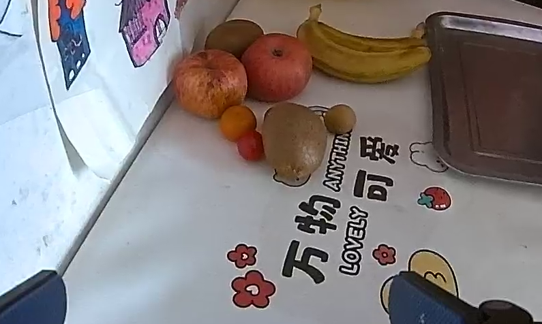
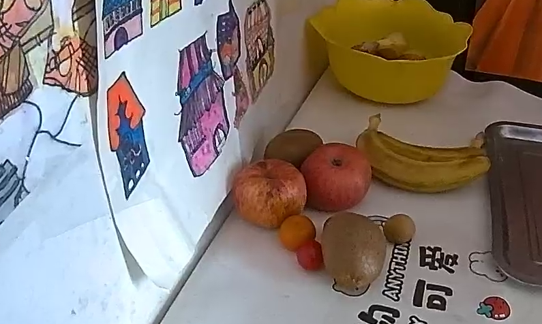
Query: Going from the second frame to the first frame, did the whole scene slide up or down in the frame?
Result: up
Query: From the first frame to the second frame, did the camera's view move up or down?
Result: up
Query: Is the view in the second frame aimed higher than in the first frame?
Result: yes
